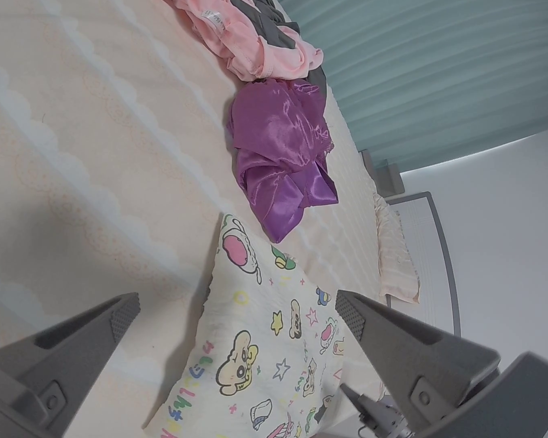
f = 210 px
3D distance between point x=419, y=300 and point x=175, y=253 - 150.0 centimetres
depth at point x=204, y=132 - 19.1 centimetres
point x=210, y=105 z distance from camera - 20.5 centimetres
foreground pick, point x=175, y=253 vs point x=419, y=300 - Point x=175, y=253
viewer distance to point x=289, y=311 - 21.4 centimetres
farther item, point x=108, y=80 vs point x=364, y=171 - Point x=364, y=171
